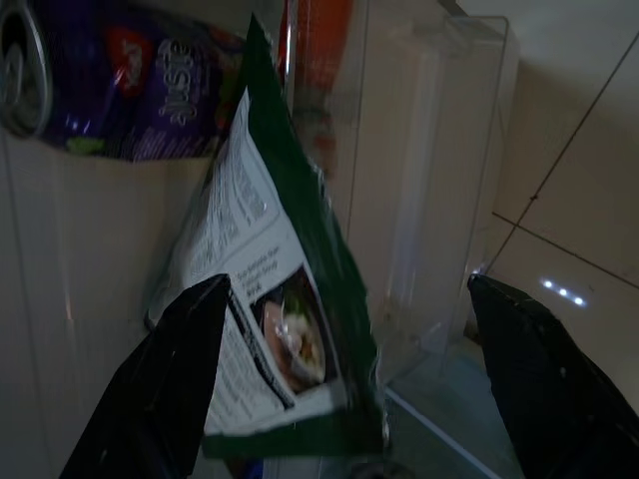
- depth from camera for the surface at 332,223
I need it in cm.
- 13.3 cm.
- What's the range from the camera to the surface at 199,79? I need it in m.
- 0.174 m.
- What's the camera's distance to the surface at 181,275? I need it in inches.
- 8.2 in.
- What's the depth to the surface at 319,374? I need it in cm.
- 14.1 cm.
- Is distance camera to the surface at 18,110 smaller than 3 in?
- No.
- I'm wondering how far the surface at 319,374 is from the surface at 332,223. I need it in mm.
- 54 mm.
